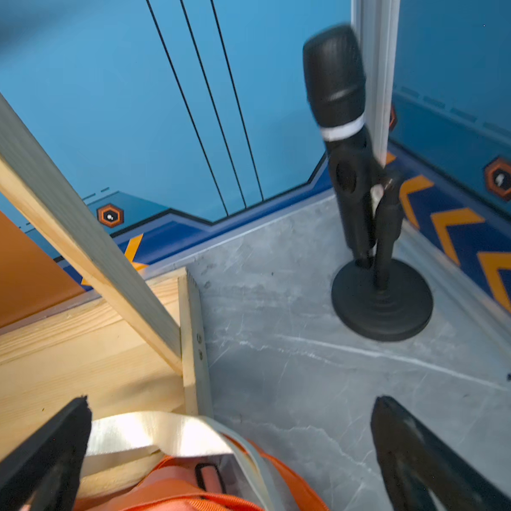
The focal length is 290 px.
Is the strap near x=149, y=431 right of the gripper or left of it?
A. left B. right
A.
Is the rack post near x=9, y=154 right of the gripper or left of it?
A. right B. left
B.
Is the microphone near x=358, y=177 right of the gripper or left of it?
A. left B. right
B.
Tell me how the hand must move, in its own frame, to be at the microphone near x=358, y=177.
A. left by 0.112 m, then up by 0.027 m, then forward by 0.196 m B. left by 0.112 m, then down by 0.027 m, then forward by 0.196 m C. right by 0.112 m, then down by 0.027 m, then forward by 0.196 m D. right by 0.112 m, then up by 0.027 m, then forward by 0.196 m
D.
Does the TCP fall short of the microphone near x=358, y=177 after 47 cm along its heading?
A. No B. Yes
A.
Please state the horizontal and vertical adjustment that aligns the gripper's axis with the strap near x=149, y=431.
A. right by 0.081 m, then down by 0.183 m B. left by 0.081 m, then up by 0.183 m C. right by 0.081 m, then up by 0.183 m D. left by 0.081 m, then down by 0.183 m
D.
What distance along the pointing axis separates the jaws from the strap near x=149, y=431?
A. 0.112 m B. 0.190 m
A.
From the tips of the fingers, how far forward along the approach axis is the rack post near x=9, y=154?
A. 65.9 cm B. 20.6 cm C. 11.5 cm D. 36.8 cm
C.
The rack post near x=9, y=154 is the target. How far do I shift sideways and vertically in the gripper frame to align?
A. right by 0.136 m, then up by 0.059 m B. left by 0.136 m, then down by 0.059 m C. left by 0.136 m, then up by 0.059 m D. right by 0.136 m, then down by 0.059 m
C.
